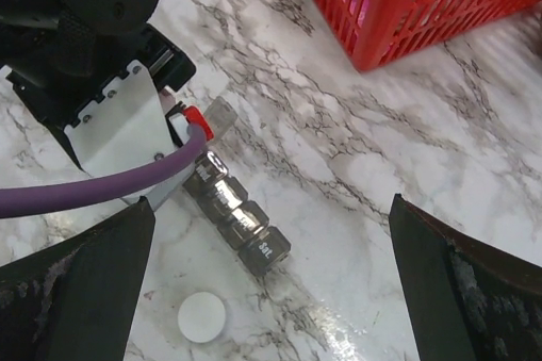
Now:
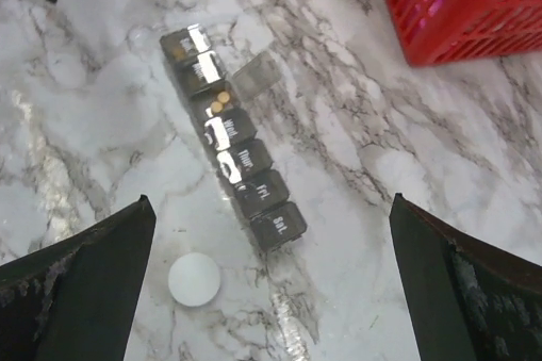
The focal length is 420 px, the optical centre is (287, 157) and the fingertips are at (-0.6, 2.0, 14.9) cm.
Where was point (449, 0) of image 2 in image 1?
[369, 10]
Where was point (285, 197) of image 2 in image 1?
[266, 223]
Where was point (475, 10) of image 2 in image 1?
[394, 14]
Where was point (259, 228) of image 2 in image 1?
[249, 257]
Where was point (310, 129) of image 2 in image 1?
[279, 154]
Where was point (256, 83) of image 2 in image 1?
[219, 125]
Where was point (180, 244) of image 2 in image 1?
[183, 287]
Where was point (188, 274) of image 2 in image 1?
[195, 313]
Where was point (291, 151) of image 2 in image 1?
[266, 179]
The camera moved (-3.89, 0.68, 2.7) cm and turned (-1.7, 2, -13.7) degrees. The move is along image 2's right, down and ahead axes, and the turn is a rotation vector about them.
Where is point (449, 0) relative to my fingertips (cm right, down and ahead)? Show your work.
Match in image 1: (369, 10)
Lens distortion: small
Without the rotation = (369, 10) rotated by (1.7, -2, 13.7) degrees = (389, 19)
Disparity in x = 389 - 449 = -60 px
Pixels from centre = 389 - 287 = 102 px
Depth = (focal length * move right - pixels from centre * move ahead) / disparity = (420 * (-3.89) - 102 * 2.7) / (-60) = (-1633.8 - 275.4) / (-60) = -1909.2 / (-60) = 31.8 cm
Right of the camera ~ 12.4 cm
Down from the camera ~ -12.0 cm
Offset = (right, down, depth) - fingertips = (12.4, -12.0, 31.8) - (-0.6, 2.0, 14.9) = (13.0, -14.0, 16.9) cm
Between the fingers? no
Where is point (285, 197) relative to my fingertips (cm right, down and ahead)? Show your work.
Match in image 1: (266, 223)
Lens distortion: small
Without the rotation = (266, 223) rotated by (1.7, -2, 13.7) degrees = (238, 202)
Disparity in x = 238 - 285 = -47 px
Pixels from centre = 238 - 287 = -49 px
Depth = (focal length * move right - pixels from centre * move ahead) / disparity = (420 * (-3.89) - (-49) * 2.7) / (-47) = (-1633.8 - (-132.3)) / (-47) = -1501.5 / (-47) = 31.9 cm
Right of the camera = (x - centre x) * depth / focal length = (285 - 287) * 31.9 / 420 = -0.2 cm
Down from the camera = (y - centre y) * depth / focal length = (197 - 157) * 31.9 / 420 = 3.0 cm
Offset = (right, down, depth) - fingertips = (-0.2, 3.0, 31.9) - (-0.6, 2.0, 14.9) = (0.4, 1.0, 17.0) cm
Between the fingers? no
